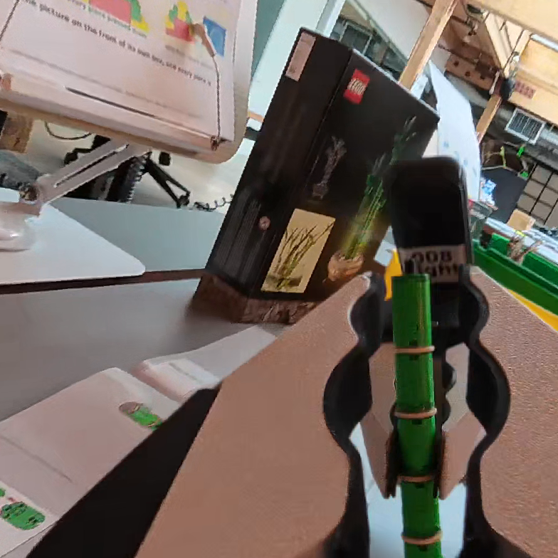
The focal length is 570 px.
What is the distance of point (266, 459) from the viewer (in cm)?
8.3

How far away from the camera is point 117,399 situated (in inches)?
13.96

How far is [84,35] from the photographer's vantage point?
0.428 m

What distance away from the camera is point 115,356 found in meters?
0.420

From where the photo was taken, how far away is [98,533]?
0.077 meters

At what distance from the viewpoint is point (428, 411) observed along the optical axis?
0.720 ft
